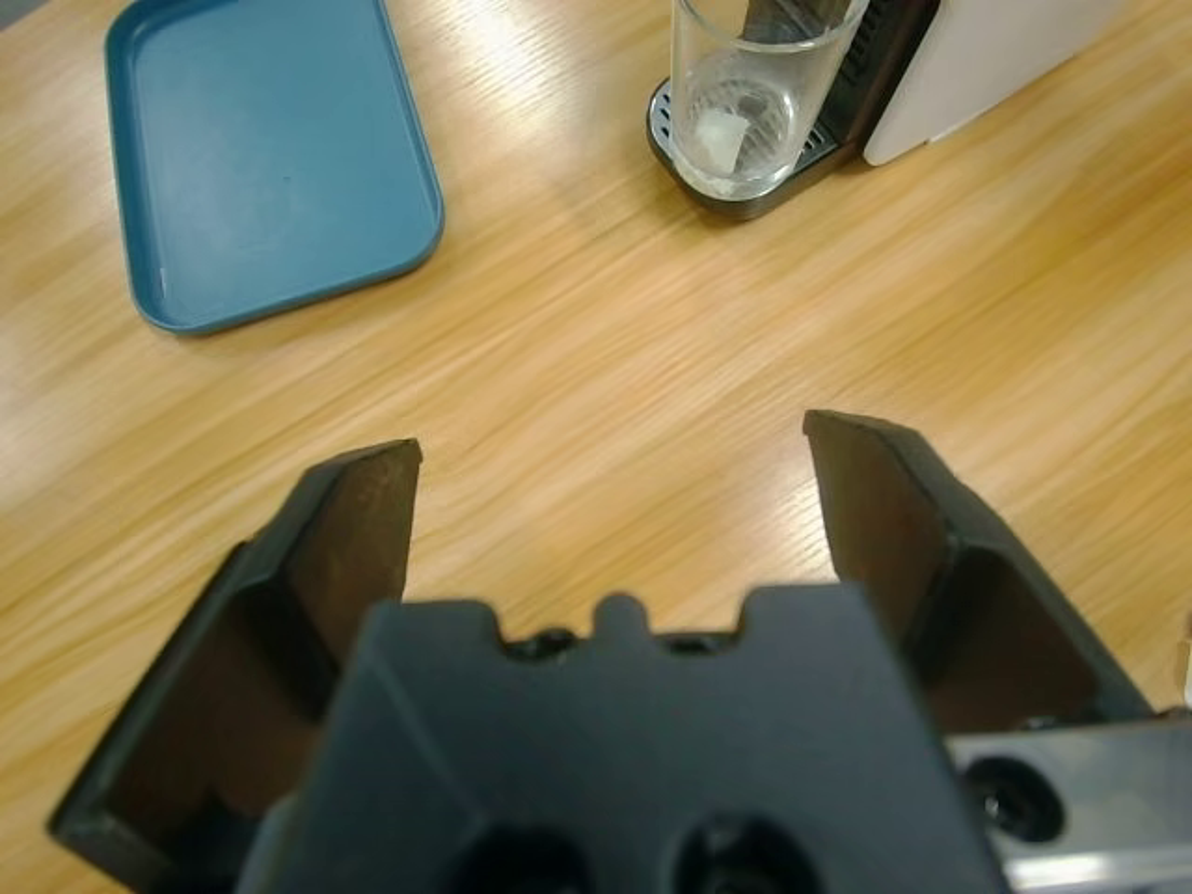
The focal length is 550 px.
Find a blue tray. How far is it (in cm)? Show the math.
Location: (280, 187)
Edge pixels: (115, 173), (420, 132)
Apparent size = √((420 − 115)² + (173 − 132)²) = 308 px
Physical size ≈ 17.5 cm
Depth = focal length × physical size ÷ apparent size = 550 × 17.5 ÷ 308 = 31.2 cm
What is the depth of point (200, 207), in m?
0.306
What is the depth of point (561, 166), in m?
0.306
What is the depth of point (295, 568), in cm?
7.7
